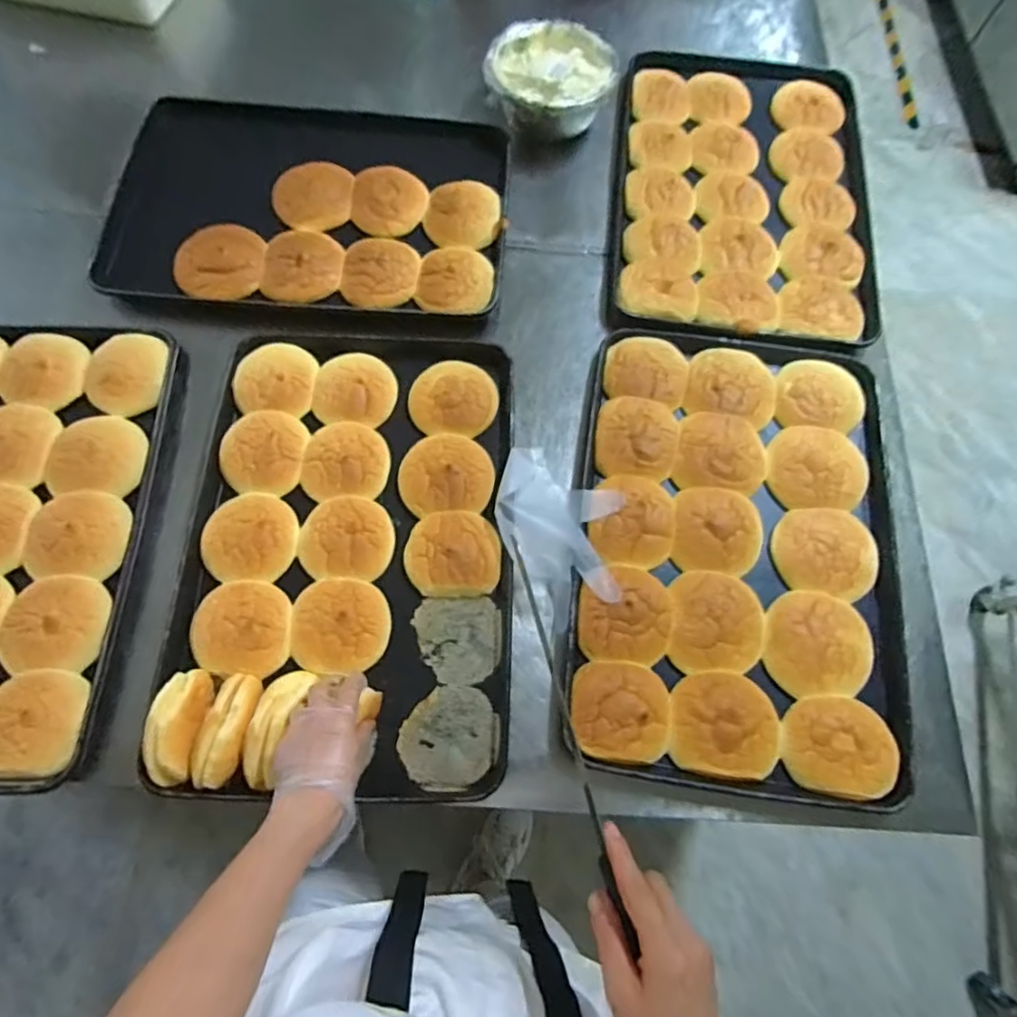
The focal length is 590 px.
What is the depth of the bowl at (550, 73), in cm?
96.9
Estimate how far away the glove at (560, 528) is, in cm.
74.9
